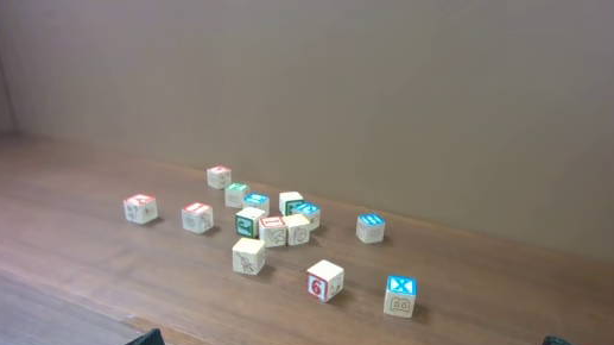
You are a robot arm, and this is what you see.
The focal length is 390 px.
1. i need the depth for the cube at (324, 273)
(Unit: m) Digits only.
0.414
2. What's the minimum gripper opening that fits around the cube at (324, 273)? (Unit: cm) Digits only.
3.7
